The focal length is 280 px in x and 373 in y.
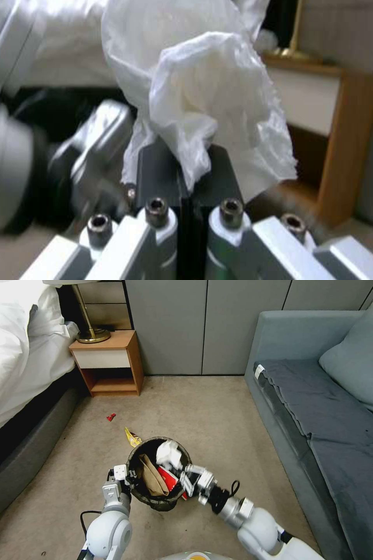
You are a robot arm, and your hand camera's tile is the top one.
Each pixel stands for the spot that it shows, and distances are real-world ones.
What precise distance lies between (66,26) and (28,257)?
0.466m

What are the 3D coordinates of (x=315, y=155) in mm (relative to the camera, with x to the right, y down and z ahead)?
(519, 47, 1197)

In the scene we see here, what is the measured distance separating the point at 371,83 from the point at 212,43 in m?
1.104

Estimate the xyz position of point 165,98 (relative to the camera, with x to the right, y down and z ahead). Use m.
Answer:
(-0.009, -0.013, 0.117)

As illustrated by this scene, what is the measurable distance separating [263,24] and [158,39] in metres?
1.350

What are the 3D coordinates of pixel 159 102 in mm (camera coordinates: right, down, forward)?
(-11, -12, 115)

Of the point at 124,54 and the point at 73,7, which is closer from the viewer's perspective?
the point at 124,54

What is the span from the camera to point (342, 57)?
46.61 inches

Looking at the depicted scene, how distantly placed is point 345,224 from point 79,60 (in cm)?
104.7

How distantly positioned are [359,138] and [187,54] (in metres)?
1.115

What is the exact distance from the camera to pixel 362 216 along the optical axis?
117.2 centimetres

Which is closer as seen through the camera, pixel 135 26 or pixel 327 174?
pixel 135 26

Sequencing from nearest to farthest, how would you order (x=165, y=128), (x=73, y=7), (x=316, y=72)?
1. (x=165, y=128)
2. (x=73, y=7)
3. (x=316, y=72)

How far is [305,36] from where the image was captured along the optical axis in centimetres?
129.2

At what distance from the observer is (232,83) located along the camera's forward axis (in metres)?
0.132

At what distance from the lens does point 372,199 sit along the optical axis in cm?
114.2

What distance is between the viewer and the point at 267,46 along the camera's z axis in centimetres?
124.8

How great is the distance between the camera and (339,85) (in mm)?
899

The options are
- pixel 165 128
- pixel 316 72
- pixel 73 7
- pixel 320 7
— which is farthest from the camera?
pixel 320 7

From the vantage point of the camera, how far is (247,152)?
0.472 feet

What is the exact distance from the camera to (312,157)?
120.8 centimetres

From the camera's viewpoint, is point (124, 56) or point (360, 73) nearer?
point (124, 56)
